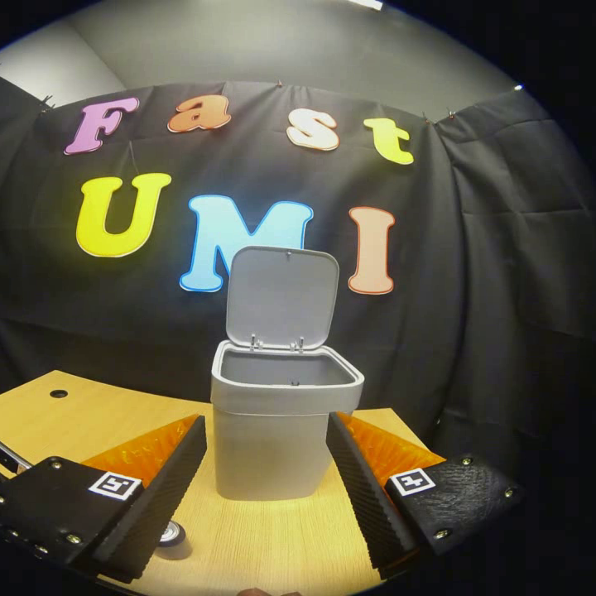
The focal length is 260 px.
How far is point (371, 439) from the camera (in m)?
0.107
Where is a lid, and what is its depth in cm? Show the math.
Location: (283, 278)
Endpoints: (227, 293), (334, 303)
Size in the image = sqrt((334 - 227)**2 + (303 - 293)**2) = 107 px
Real size ~ 19.6 cm
Depth = focal length * real size / size in the image = 260 * 19.6 / 107 = 47.6 cm
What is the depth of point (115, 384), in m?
0.671
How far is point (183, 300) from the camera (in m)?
0.673
